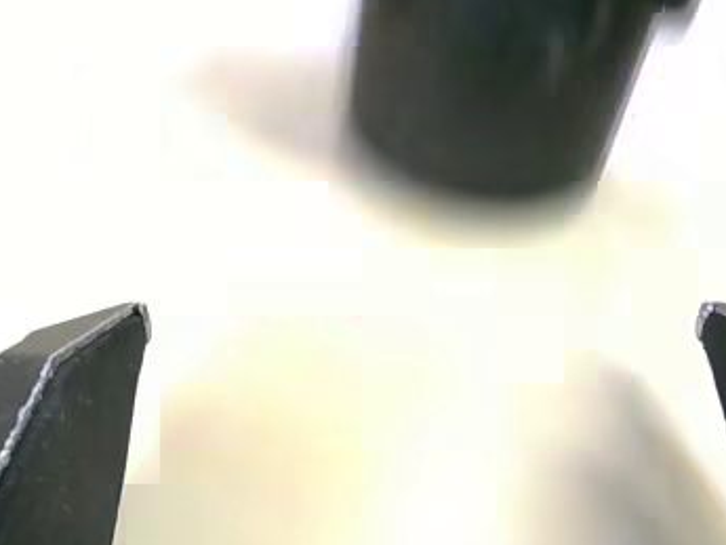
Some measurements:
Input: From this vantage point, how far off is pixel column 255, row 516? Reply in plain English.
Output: It's 10.0cm away.
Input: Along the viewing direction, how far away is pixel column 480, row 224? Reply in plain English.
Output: 14.3cm.
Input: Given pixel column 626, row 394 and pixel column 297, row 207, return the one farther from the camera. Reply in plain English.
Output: Pixel column 297, row 207 is further away.
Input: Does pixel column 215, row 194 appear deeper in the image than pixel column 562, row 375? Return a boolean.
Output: True
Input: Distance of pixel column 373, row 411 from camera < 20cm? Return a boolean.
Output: True
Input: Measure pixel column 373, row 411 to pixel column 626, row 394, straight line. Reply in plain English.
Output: Somewhere around 3.7cm.
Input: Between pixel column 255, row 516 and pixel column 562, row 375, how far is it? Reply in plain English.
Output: About 4.9cm apart.
